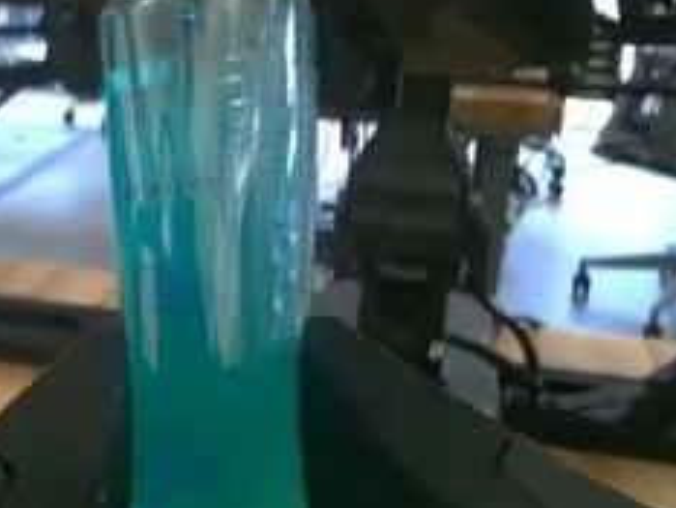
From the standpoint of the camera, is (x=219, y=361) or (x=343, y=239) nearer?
(x=219, y=361)

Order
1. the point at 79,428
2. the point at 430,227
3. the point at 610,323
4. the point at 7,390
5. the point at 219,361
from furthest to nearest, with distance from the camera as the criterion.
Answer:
1. the point at 610,323
2. the point at 7,390
3. the point at 430,227
4. the point at 219,361
5. the point at 79,428

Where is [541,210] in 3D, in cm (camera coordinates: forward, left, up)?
(368.7, -71.7, 16.9)

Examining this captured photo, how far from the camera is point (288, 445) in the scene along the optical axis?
0.102m

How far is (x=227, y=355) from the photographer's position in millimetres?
99

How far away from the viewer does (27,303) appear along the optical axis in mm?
698

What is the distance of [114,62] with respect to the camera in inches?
4.03

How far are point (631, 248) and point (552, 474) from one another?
11.272ft

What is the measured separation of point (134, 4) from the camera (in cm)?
10.1

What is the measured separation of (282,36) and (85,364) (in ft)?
0.136

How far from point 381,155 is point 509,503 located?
1.643ft

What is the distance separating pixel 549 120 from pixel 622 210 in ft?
6.771

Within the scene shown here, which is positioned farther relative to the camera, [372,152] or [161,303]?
[372,152]

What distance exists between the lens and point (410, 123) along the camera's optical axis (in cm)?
56.2

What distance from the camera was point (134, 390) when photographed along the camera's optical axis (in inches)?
3.90

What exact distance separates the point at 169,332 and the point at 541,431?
1.781 feet

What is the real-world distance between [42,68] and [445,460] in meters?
0.147

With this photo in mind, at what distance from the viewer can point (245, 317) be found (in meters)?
0.100

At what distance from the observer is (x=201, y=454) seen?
0.324 ft

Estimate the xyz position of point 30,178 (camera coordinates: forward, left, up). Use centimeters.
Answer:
(382.5, 129.8, 31.4)

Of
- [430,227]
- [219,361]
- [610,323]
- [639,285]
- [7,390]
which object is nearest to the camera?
[219,361]

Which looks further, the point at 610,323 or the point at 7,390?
the point at 610,323

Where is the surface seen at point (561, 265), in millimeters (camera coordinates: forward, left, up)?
(3191, -677, -28)
